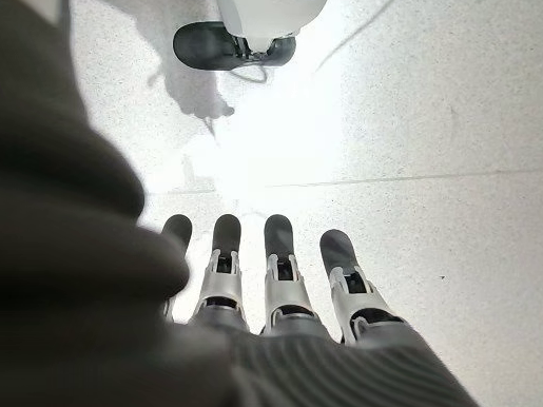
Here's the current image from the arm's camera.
### Is the gap between the camera and pixel (191,132) smaller than 400 millimetres? Yes or no?
no

### 1000 millimetres — is pixel (462,185) closer than that to the camera? Yes or no?
yes

### depth from camera for pixel (125,116)
Answer in mm.
523 millimetres

### Q: distance between pixel (191,132) and pixel (496,83) (mm)?
479 millimetres

